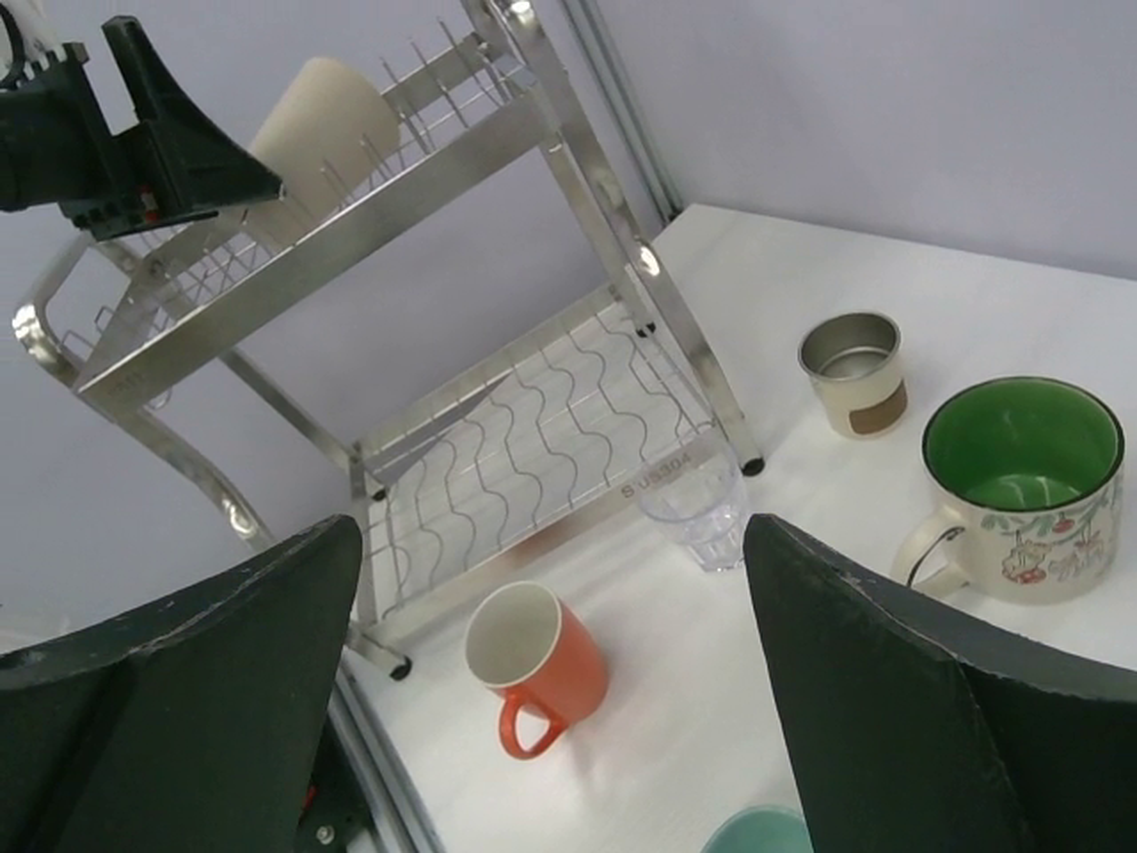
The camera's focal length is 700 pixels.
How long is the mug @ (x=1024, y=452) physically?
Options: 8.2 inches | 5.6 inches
5.6 inches
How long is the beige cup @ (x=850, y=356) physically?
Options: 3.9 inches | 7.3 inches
3.9 inches
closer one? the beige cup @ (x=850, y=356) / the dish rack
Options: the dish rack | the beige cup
the beige cup
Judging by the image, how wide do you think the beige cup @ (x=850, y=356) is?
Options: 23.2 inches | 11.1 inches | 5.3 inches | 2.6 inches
2.6 inches
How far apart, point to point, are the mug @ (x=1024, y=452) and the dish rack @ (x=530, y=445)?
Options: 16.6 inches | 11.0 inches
16.6 inches
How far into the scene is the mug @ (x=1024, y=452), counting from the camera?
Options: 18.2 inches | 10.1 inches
18.2 inches
